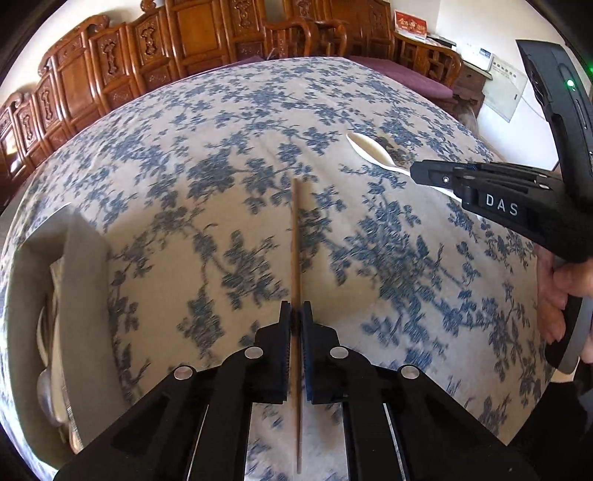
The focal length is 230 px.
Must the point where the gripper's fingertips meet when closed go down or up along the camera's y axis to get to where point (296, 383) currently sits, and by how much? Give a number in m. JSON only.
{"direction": "down", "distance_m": 0.039}

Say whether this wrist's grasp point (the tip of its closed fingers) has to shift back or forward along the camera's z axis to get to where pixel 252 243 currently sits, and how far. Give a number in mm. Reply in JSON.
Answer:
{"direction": "forward", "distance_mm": 27}

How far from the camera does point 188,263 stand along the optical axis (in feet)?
0.492

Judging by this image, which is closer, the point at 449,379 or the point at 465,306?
the point at 449,379

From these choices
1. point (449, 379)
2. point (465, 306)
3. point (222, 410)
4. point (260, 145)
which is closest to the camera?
point (222, 410)

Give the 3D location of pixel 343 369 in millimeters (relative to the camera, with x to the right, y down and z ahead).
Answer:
(17, 42, 72)

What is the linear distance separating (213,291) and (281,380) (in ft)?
0.284

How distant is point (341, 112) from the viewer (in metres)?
0.263

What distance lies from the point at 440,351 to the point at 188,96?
51.6 cm

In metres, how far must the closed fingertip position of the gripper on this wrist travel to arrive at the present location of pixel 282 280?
0.023

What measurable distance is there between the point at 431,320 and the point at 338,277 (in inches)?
2.80

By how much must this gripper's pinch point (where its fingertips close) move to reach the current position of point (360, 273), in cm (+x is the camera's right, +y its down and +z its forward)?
(4.3, -2.1, 1.6)

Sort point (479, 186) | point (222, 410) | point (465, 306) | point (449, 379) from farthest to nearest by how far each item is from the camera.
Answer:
point (465, 306), point (449, 379), point (479, 186), point (222, 410)

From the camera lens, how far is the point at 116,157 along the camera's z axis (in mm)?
236

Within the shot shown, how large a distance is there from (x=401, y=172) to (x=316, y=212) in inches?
4.05

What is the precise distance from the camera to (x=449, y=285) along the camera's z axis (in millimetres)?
140

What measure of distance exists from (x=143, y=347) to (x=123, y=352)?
0.067 feet

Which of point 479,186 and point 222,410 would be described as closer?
point 222,410

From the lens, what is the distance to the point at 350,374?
0.068 meters

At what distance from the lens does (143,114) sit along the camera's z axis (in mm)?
309

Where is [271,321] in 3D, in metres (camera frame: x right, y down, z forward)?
(-0.015, 0.042, 0.131)

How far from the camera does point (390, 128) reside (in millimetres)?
244

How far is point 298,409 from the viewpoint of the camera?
0.105 m

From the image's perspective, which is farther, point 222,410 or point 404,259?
point 404,259

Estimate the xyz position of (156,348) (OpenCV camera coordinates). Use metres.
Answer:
(-0.091, 0.063, 0.119)

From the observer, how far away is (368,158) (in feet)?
0.670

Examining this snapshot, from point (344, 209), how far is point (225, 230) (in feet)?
0.302
